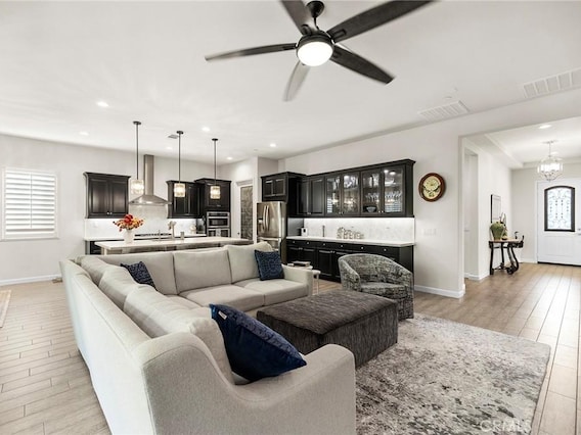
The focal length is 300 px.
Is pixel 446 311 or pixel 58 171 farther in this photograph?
pixel 58 171

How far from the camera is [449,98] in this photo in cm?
420

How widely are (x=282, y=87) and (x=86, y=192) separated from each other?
5.54 m

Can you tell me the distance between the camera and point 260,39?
2.76 meters

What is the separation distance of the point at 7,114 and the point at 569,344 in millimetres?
8178

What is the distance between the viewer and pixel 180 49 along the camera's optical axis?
114 inches

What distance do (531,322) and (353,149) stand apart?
13.9 feet

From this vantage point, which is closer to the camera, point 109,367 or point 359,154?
point 109,367

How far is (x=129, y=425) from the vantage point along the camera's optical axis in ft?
3.94

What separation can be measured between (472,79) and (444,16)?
1.42 metres

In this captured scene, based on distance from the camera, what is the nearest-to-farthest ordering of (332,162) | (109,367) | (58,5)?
1. (109,367)
2. (58,5)
3. (332,162)

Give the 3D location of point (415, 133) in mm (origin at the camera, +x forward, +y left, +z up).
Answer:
(5558, -2297, 1556)

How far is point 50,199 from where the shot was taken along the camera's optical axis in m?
6.27

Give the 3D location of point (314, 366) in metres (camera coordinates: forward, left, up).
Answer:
(1.43, -0.11, -0.71)

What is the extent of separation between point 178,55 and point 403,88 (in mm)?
2735

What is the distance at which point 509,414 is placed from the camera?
2089 mm

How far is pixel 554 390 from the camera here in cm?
241

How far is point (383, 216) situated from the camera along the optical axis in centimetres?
584

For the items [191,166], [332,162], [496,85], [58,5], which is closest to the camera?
[58,5]

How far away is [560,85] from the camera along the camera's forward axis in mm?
3792

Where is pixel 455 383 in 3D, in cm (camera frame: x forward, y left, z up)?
(245, -133, -135)

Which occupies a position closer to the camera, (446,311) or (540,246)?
(446,311)

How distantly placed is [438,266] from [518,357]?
2.47 meters
